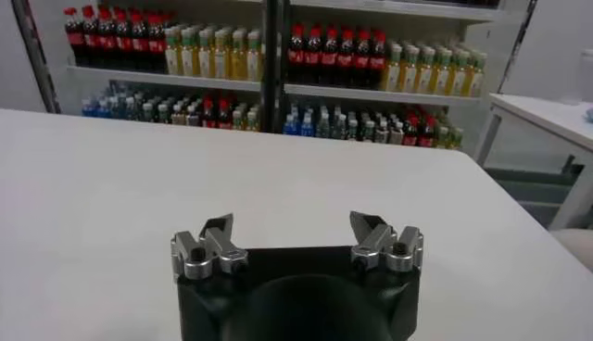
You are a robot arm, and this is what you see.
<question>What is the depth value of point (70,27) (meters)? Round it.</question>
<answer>1.32 m</answer>
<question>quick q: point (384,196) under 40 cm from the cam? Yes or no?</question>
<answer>No</answer>
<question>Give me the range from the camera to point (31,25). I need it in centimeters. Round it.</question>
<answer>123 cm</answer>
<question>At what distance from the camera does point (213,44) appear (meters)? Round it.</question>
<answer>1.35 m</answer>
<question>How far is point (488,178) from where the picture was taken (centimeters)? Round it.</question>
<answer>56 cm</answer>
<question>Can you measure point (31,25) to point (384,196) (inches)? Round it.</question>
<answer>61 in</answer>
